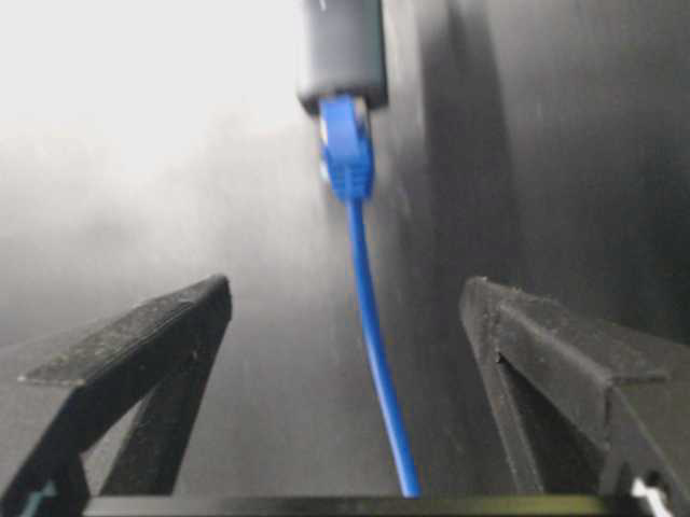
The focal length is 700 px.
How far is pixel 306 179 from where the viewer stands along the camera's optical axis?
0.254 metres

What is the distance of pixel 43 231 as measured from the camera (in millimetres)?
269

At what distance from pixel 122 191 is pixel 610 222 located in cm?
17.6

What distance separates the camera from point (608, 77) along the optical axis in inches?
9.56

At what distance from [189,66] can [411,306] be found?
0.133 m

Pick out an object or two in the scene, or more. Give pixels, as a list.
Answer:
- LAN cable (367,311)

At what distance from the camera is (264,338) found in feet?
0.785

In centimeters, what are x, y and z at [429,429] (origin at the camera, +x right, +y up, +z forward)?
(2.8, -5.0, 22.0)

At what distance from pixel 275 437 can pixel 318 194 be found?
0.283ft

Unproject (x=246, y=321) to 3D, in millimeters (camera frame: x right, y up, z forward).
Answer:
(-33, -18, 243)

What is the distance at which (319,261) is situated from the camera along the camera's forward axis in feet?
0.801

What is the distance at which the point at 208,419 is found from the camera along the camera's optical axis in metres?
0.235

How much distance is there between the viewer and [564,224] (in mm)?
231

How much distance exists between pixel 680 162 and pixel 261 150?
0.145m

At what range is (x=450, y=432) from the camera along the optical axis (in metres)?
0.219
